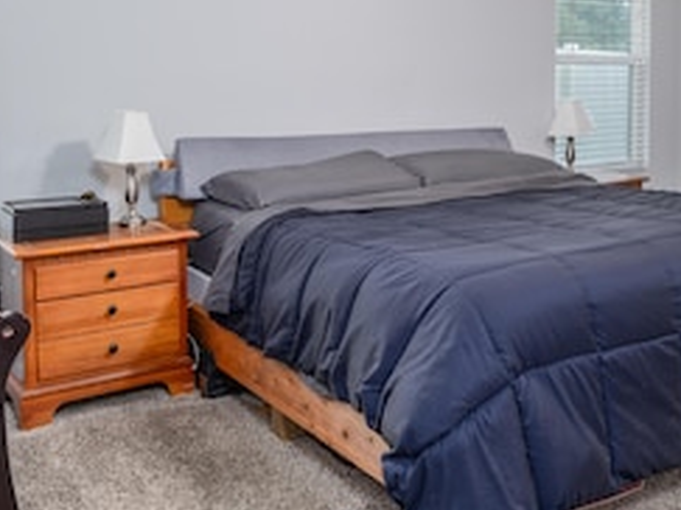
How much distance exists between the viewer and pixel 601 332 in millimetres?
2259

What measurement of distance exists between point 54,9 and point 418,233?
179 centimetres

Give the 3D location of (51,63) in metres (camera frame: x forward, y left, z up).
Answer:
(3.46, 1.16, 0.79)

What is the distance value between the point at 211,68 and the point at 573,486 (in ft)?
8.07

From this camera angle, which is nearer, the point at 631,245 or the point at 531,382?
the point at 531,382

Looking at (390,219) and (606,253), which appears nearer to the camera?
(606,253)

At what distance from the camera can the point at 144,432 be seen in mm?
3082

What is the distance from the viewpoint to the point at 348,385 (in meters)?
2.36

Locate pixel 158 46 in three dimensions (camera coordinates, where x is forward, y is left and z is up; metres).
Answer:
(3.66, 0.78, 0.92)

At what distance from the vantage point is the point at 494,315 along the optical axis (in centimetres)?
213

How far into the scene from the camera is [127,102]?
12.0 ft

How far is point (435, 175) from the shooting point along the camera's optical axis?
3916 millimetres

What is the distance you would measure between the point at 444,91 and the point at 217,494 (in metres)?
2.60

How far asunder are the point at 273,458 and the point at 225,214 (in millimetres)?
1042

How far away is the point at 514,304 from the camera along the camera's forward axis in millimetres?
2165

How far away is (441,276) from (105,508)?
117cm

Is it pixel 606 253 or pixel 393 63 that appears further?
pixel 393 63

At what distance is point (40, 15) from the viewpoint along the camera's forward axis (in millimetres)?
3395

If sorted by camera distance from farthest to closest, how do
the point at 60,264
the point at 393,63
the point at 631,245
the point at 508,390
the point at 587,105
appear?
1. the point at 587,105
2. the point at 393,63
3. the point at 60,264
4. the point at 631,245
5. the point at 508,390

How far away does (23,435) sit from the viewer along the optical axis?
3.10 metres

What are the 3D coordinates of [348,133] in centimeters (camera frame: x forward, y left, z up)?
(420, -5, 62)

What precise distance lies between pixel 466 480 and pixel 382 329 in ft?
1.43

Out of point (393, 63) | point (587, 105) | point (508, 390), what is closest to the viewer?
point (508, 390)
